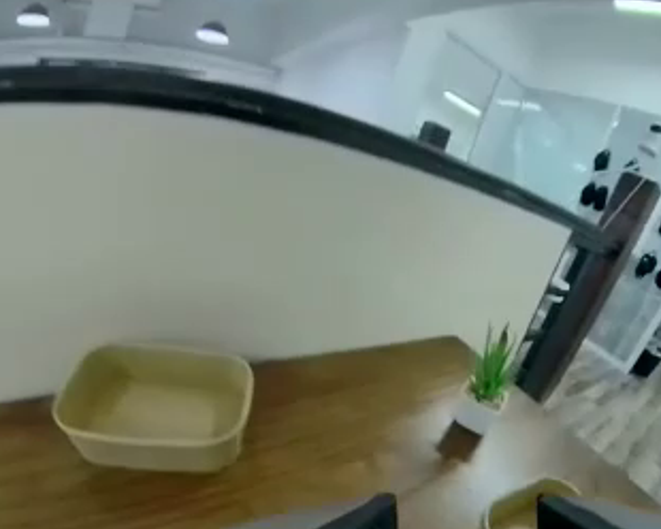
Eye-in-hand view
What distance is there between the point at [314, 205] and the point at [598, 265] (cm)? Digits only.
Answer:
104.2
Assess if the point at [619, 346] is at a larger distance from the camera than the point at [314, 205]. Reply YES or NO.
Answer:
YES
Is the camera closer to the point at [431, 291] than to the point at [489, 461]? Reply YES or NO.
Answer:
NO
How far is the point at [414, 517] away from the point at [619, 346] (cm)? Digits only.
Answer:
316.0
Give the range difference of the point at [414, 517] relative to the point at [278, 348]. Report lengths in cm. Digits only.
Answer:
-18.3
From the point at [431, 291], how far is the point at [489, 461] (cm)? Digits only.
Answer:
26.4
